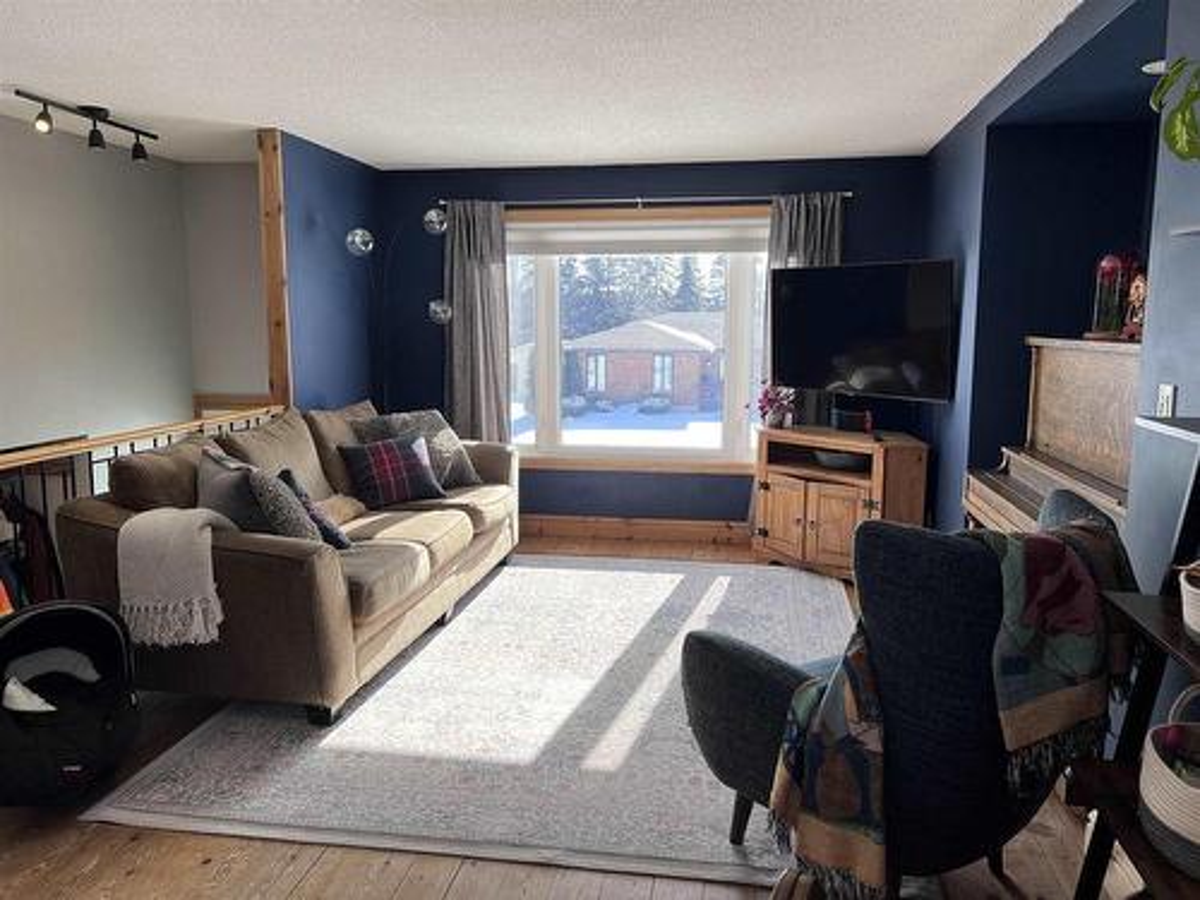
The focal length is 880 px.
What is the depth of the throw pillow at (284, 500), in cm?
317.2
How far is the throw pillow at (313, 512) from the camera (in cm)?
345.7
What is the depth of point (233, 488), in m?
3.172
